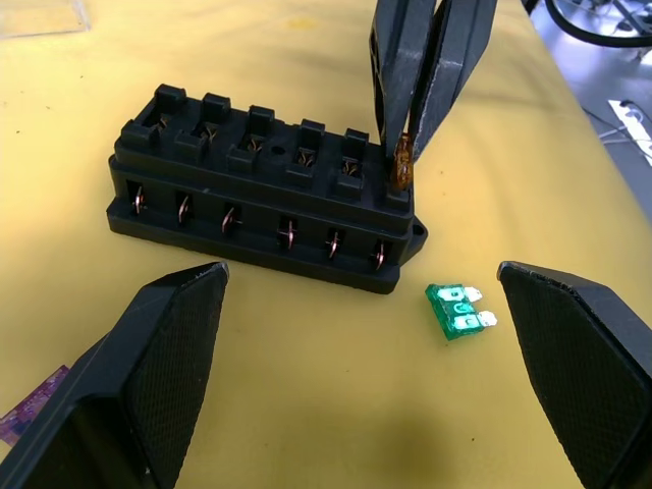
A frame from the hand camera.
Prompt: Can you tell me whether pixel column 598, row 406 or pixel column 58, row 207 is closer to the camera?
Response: Pixel column 598, row 406.

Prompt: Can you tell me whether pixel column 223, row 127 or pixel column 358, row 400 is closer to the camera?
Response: Pixel column 358, row 400.

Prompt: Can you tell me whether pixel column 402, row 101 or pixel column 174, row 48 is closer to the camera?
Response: Pixel column 402, row 101.

